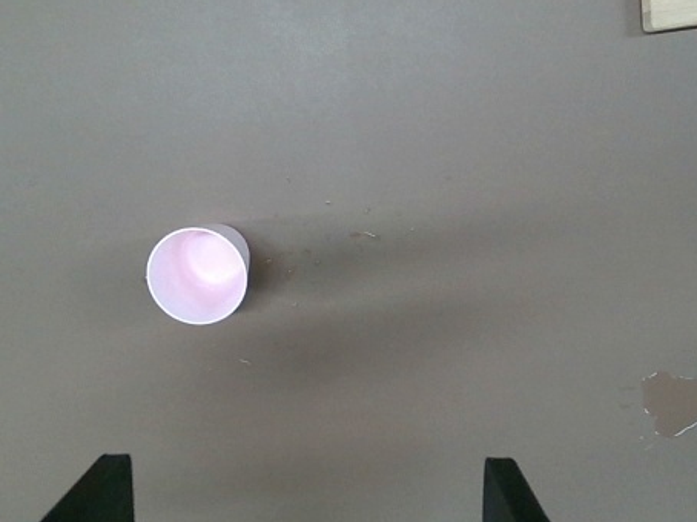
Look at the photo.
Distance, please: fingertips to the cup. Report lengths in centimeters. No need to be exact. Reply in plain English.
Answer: Straight-line range from the fingertips to the cup: 39cm.
